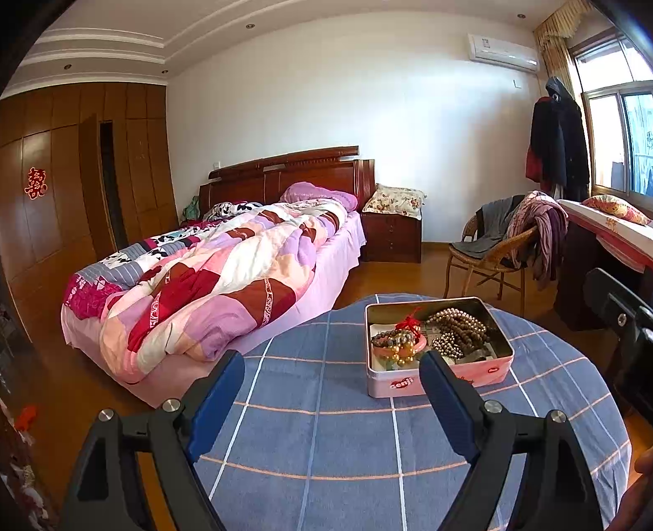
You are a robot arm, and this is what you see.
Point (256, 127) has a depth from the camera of 249.0 centimetres.
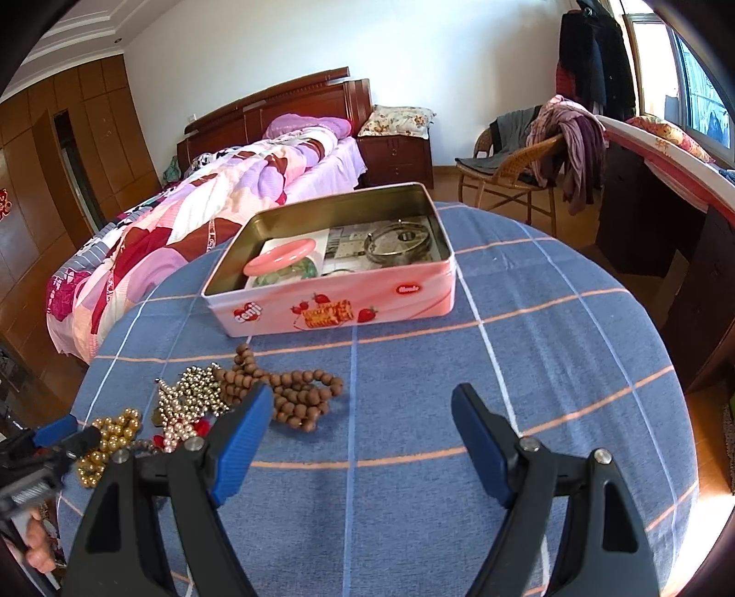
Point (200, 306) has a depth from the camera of 26.9 centimetres.
